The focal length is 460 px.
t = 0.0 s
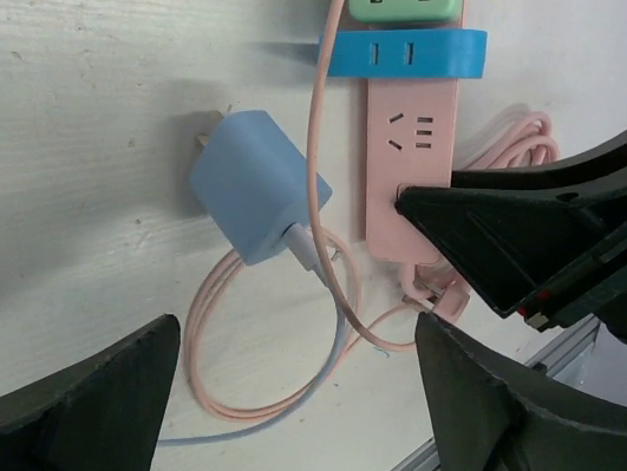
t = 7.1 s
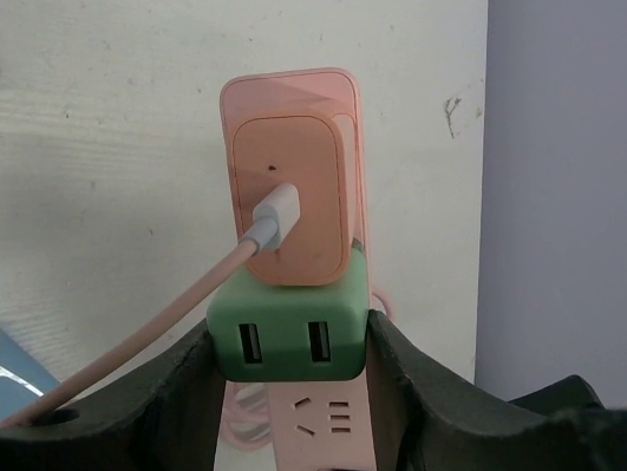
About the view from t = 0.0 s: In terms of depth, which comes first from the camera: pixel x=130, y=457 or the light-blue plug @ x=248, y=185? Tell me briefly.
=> Looks like pixel x=130, y=457.
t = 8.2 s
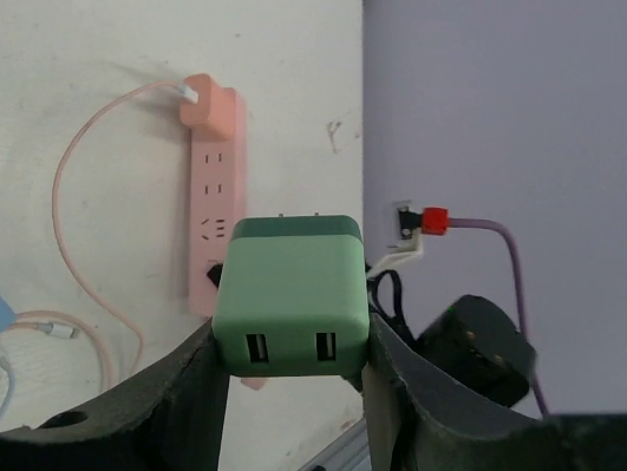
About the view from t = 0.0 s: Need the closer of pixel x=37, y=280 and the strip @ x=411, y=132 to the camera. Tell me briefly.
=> Should be pixel x=37, y=280.
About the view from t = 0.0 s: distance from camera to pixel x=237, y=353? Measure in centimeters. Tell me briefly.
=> I'd estimate 24.0 cm.
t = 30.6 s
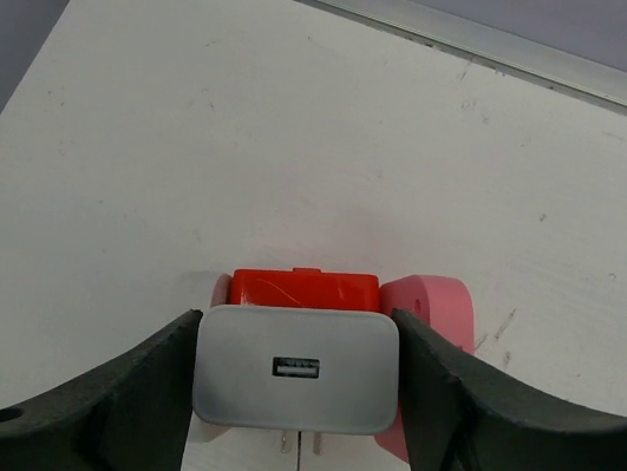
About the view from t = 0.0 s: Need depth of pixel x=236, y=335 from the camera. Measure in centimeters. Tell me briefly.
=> Estimated at 23.6 cm.
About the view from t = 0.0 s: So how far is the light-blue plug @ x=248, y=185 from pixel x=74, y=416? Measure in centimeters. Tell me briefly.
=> The distance is about 9.2 cm.
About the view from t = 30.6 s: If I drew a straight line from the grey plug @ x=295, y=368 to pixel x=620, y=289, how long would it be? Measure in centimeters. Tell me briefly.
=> Roughly 19.8 cm in a straight line.
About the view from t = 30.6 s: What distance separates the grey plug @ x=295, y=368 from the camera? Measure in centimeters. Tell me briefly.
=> The depth is 11.2 cm.
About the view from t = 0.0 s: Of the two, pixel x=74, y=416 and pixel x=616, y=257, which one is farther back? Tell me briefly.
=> Pixel x=616, y=257 is farther.
